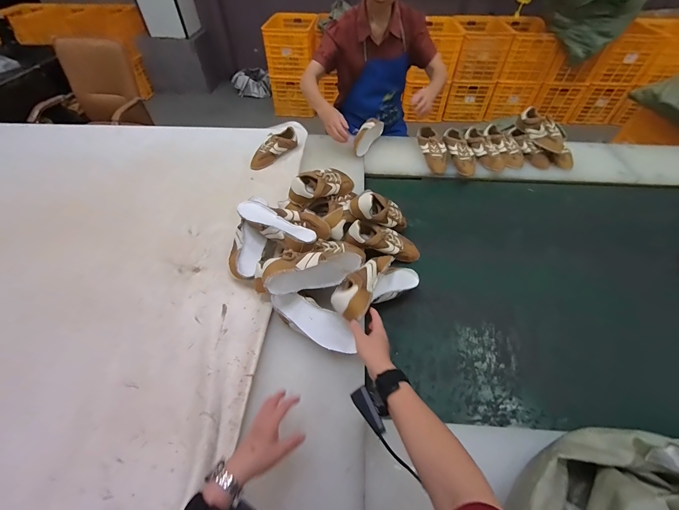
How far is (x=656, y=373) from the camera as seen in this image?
2.253ft

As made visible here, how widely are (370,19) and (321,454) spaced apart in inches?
58.41

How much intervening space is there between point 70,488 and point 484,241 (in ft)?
3.652

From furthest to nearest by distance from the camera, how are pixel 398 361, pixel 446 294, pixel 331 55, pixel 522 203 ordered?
1. pixel 331 55
2. pixel 522 203
3. pixel 446 294
4. pixel 398 361

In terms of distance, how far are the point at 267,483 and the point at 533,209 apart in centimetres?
112.7

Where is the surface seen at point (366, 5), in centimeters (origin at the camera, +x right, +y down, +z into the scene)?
(10.7, -99.4, 117.4)

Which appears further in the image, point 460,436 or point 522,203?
point 522,203

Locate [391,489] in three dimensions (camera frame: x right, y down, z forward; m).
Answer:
(0.086, 0.388, 0.486)

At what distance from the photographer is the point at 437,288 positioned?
0.813m

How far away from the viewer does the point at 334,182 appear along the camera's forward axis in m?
0.887

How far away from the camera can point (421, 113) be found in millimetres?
1103

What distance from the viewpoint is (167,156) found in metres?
1.090

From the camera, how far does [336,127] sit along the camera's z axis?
1103mm

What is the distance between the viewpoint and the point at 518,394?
650mm

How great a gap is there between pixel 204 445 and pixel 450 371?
524 millimetres

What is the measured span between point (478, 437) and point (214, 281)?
0.694 meters

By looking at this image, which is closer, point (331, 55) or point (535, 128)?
point (535, 128)

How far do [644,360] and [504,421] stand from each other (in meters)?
0.418

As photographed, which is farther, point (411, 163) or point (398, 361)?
point (411, 163)

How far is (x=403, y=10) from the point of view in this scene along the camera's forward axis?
1205 mm

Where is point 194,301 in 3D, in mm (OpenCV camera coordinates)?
(-365, 117, 742)

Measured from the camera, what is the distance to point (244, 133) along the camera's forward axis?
1214mm

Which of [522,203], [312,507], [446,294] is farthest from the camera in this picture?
[522,203]
